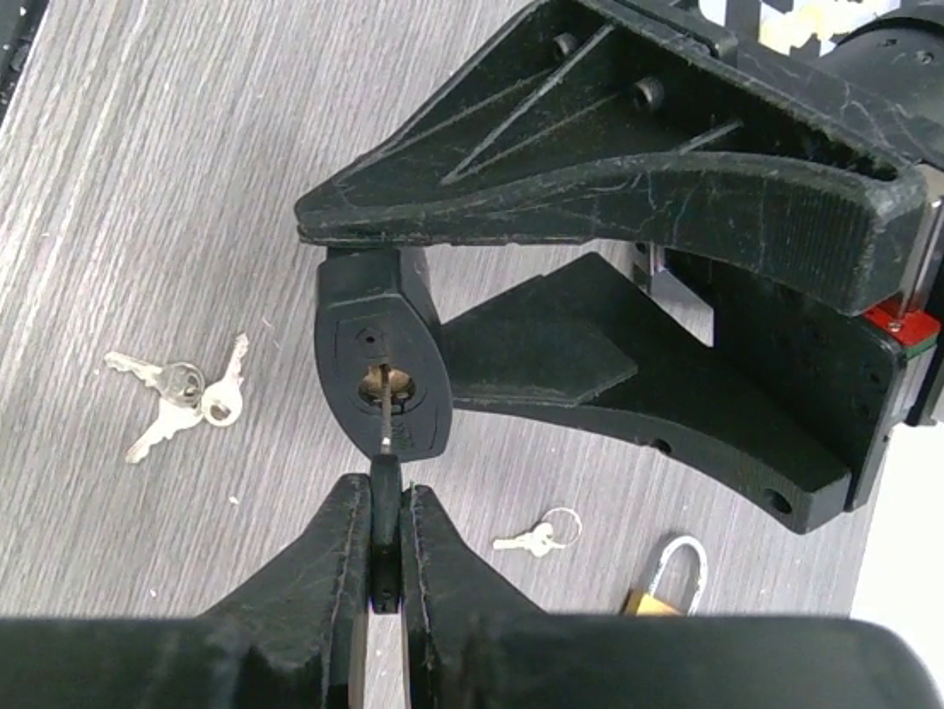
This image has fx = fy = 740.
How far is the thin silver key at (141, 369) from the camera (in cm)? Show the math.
Actual size: about 4.0 cm
Edges: (104, 357), (203, 390)
Apparent size = sqrt((203 - 104)^2 + (390 - 357)^2) = 104 px
Depth = focal length * actual size / apparent size = 740 * 4.0 / 104 = 28.5 cm
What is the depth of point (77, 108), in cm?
27.3
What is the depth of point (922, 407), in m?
0.150
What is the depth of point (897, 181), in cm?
10.4
